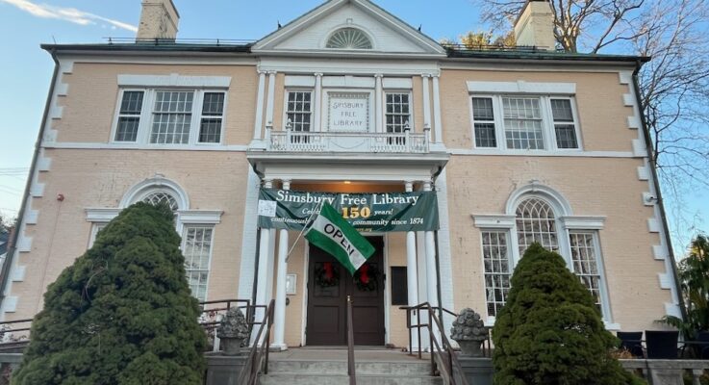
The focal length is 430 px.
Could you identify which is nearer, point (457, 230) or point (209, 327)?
point (209, 327)

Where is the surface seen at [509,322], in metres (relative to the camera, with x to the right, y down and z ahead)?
(2.33, 1.96, 6.44)

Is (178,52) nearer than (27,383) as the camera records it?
No

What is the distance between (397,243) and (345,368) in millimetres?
4496

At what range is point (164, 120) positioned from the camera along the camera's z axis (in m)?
12.3

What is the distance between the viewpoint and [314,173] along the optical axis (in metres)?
10.4

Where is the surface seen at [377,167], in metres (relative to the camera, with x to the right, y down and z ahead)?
(0.56, -0.60, 10.48)

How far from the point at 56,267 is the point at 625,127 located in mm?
15635

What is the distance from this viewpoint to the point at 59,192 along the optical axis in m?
11.2

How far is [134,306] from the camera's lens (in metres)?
5.65

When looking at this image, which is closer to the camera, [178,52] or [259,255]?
[259,255]

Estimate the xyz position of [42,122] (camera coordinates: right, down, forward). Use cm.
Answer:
(-865, -194, 1191)

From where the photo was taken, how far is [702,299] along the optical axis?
10289 millimetres

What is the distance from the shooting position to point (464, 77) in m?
12.6

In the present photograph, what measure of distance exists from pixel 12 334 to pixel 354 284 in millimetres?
8145

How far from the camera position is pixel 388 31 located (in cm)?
1288

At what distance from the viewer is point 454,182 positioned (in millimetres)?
11516

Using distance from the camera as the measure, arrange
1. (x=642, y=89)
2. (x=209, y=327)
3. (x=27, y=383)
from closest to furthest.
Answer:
(x=27, y=383)
(x=209, y=327)
(x=642, y=89)

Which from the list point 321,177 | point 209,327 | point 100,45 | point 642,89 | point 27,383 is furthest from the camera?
point 642,89

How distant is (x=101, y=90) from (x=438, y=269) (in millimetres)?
10582

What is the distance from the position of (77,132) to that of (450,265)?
35.1 feet

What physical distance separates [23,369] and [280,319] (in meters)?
4.94

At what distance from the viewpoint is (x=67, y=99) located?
12.1 m
